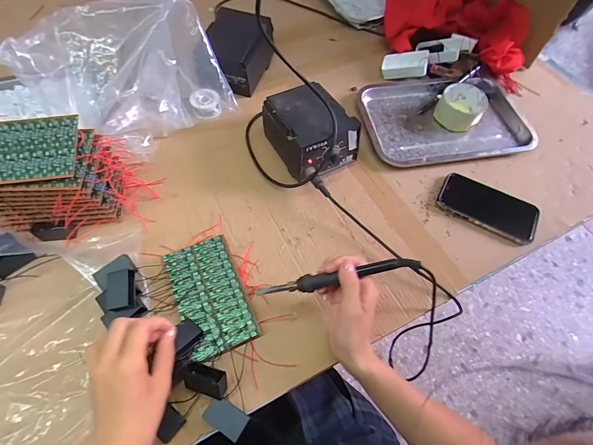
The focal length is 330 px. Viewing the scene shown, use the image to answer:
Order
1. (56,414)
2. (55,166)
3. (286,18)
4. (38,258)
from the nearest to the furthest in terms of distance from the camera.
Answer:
(56,414) < (55,166) < (38,258) < (286,18)

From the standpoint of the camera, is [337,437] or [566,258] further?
[566,258]

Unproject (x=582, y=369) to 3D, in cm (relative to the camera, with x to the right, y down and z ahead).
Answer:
(100.1, 51.2, 114.5)

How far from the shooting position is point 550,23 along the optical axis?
0.640 metres

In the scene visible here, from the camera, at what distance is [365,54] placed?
0.722 m

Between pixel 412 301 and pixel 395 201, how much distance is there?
0.171 metres

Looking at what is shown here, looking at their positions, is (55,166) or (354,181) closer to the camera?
(55,166)

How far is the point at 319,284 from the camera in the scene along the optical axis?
15.36 inches

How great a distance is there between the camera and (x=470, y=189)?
64.8 cm

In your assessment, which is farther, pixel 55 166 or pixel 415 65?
pixel 415 65

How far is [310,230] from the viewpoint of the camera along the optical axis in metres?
0.516

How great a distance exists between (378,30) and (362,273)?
0.659 m

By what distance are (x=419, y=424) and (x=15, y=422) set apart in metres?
0.467

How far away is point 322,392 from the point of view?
1.883 ft

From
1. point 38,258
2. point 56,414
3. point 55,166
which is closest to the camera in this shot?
point 56,414

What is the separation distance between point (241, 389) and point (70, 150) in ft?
1.244

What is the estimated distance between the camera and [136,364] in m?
0.314

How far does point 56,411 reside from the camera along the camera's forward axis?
386 millimetres

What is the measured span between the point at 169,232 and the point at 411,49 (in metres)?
0.620

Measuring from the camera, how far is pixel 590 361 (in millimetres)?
1152

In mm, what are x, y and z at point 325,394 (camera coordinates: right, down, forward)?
(51, 301, 571)

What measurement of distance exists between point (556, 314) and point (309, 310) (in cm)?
126.2

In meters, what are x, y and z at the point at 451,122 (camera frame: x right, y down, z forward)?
(0.292, -0.189, 0.617)
